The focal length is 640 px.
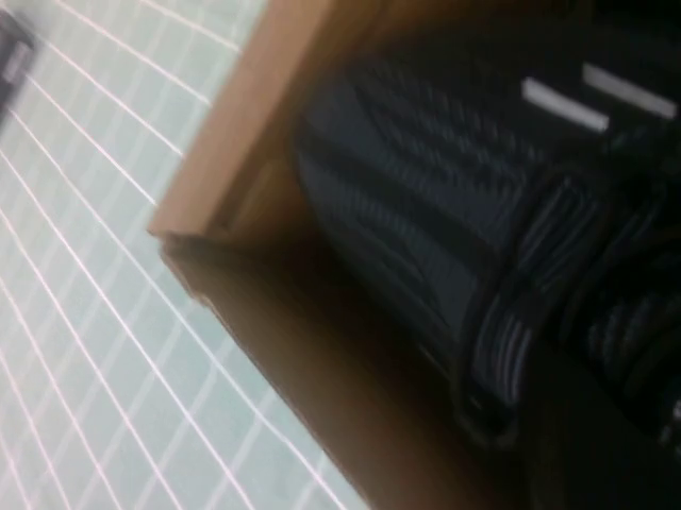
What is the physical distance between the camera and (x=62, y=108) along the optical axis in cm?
60.5

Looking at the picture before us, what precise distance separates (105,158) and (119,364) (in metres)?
0.176

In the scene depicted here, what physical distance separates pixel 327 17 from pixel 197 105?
0.901 feet

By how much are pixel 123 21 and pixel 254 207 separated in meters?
0.416

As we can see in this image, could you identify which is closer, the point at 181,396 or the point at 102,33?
the point at 181,396

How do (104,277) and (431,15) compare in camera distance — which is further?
(104,277)

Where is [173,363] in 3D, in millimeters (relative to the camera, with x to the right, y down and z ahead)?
(-105, 61, 416)

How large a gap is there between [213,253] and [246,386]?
0.540 ft

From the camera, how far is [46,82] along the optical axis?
0.643 m

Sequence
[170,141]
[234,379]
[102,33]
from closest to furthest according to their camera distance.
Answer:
[234,379]
[170,141]
[102,33]

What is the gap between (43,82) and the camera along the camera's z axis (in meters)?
0.647

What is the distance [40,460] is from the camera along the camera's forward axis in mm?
493

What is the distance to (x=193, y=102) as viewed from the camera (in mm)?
461

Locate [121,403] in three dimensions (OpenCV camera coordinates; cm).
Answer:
(-14.7, 9.2, 44.2)

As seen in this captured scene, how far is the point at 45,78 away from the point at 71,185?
160mm

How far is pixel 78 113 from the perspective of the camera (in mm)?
580

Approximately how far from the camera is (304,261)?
26.5 cm

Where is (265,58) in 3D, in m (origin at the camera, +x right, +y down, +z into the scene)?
(-0.023, -0.065, 0.201)

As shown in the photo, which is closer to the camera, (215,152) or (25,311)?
(215,152)

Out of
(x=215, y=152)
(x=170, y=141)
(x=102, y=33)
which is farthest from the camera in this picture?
(x=102, y=33)

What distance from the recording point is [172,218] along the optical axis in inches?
8.29

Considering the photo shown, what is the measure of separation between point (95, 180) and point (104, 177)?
15 mm

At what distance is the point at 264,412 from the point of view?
358 mm
